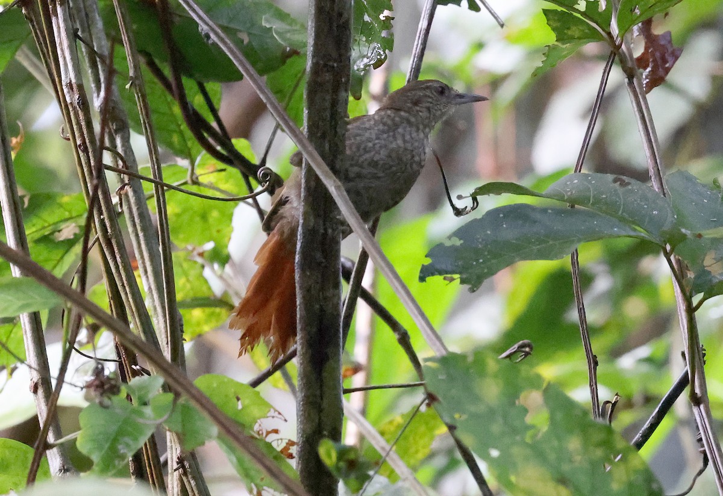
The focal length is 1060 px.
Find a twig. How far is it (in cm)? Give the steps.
Position in the image: (188, 191)
Endpoints: (103, 166), (265, 192)
Size in pixels = sqrt((265 - 103)**2 + (192 - 166)**2) = 164 px
Physical size ~ 7.0 cm
Depth = focal length * physical size / size in pixels = 1060 * 7.0 / 164 = 45.2 cm
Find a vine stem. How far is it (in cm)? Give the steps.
Position in the image: (575, 253)
Endpoints: (592, 415), (612, 51)
Size in pixels = sqrt((612 - 592)**2 + (415 - 51)**2) = 365 px
Physical size ~ 16.6 cm
Depth = focal length * physical size / size in pixels = 1060 * 16.6 / 365 = 48.2 cm
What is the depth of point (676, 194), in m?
0.418
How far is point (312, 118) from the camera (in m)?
0.415
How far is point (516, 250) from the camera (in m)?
0.408
